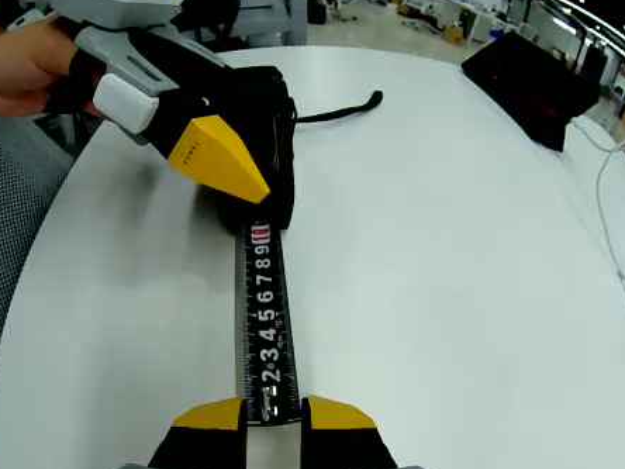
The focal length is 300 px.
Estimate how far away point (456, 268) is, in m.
0.167
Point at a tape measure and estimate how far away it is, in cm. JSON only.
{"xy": [269, 388], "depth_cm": 11.2}
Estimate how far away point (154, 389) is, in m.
0.134
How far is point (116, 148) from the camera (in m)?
0.260
